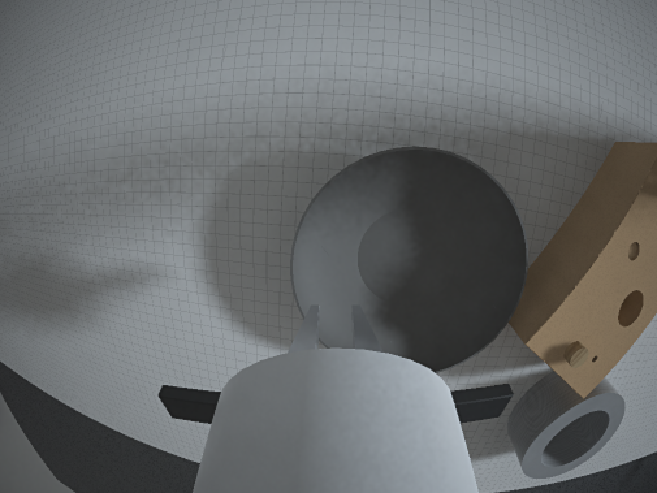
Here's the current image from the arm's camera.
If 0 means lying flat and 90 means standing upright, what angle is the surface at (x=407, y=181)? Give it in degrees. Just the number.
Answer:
29
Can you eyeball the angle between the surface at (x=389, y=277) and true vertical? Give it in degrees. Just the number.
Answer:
90
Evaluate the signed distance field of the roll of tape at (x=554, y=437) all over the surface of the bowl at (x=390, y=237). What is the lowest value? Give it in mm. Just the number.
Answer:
104
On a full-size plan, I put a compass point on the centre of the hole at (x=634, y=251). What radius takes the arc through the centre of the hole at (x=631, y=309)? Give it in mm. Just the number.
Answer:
43
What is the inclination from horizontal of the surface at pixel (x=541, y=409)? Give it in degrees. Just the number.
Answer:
90
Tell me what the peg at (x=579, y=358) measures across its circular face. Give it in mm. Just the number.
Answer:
16
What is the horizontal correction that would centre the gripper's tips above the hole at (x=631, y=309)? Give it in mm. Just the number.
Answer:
203
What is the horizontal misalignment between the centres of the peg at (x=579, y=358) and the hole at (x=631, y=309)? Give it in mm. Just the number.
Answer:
56
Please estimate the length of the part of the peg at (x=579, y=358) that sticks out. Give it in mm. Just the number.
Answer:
9
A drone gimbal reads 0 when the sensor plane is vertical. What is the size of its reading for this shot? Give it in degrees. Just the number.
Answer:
73
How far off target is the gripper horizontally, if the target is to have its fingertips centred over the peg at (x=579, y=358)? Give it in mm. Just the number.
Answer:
160
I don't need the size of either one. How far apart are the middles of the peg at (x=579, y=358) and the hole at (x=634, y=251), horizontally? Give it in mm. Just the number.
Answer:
77
